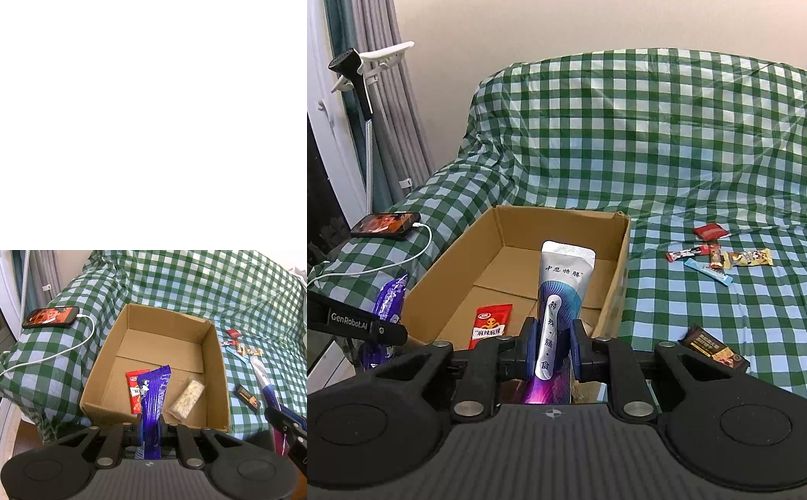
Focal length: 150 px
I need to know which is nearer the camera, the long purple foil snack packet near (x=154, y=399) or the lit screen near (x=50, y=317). The long purple foil snack packet.
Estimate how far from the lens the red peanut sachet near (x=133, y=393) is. About 0.362 m.
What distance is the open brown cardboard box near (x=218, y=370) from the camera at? About 0.352 m.
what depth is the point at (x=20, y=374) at About 0.208 m.
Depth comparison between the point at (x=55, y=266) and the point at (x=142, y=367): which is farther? The point at (x=55, y=266).
